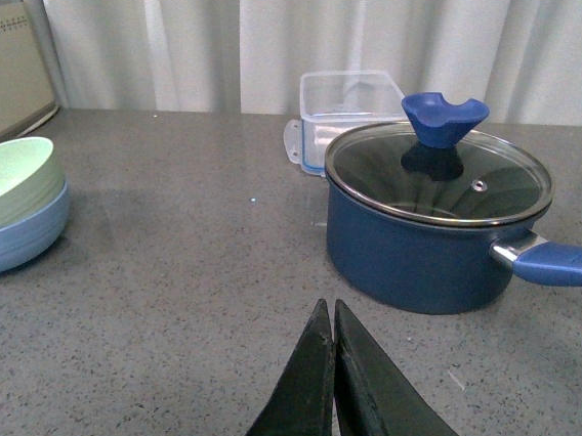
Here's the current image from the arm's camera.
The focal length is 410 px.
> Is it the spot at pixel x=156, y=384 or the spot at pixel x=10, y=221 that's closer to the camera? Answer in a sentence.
Looking at the spot at pixel x=156, y=384 and the spot at pixel x=10, y=221, what sits nearer the lens is the spot at pixel x=156, y=384.
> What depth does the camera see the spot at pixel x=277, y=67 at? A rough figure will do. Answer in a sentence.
The z-distance from the camera to the spot at pixel x=277, y=67 is 65 centimeters.
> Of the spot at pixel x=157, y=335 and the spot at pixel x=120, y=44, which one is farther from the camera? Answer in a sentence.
Between the spot at pixel x=120, y=44 and the spot at pixel x=157, y=335, the more distant from the lens is the spot at pixel x=120, y=44.
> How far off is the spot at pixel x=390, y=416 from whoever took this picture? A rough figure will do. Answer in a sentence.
The spot at pixel x=390, y=416 is at a depth of 6 centimeters.
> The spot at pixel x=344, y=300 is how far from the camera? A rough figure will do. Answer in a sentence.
The depth of the spot at pixel x=344, y=300 is 32 centimeters.
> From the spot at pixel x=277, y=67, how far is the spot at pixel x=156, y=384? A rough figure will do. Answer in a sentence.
The distance of the spot at pixel x=277, y=67 from the spot at pixel x=156, y=384 is about 53 centimeters.
